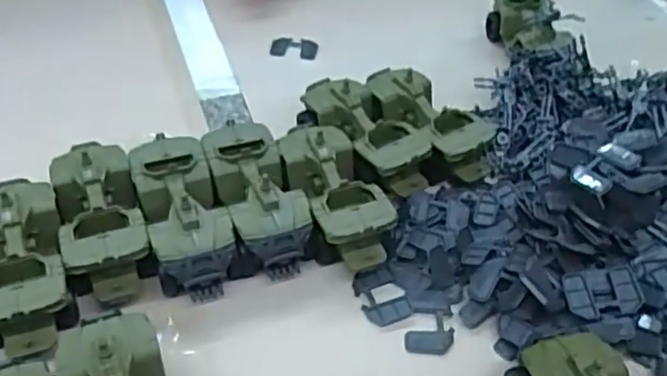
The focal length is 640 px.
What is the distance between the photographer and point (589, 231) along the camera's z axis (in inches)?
24.72

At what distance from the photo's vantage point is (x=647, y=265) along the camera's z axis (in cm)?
64.2

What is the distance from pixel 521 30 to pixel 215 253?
0.567 meters

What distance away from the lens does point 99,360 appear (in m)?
0.495

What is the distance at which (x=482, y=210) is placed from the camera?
71.1cm

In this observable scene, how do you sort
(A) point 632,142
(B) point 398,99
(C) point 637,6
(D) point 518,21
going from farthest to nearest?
(C) point 637,6 → (D) point 518,21 → (B) point 398,99 → (A) point 632,142

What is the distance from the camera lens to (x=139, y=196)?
2.189ft

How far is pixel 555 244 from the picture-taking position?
0.625 metres

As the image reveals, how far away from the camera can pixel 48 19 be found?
1058 mm

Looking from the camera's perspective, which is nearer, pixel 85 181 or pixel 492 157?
pixel 85 181

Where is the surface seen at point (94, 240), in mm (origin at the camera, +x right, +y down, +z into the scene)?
(-223, 49, 603)

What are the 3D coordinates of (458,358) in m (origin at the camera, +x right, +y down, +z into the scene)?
(0.116, 0.159, 0.601)

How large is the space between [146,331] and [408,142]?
35.4 centimetres

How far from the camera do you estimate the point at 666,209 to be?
2.206 feet

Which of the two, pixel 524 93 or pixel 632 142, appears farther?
pixel 524 93

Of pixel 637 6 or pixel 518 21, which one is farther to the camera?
pixel 637 6

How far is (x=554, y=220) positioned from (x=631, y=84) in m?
0.295

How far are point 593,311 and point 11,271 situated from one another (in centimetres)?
52.7

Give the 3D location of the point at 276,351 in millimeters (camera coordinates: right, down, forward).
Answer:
(-54, 153, 604)

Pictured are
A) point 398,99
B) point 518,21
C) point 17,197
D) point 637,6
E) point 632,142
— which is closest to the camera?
point 17,197

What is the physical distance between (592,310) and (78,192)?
0.517 meters

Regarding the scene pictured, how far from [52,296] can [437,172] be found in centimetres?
42.8

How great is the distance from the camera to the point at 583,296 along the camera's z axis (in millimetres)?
600
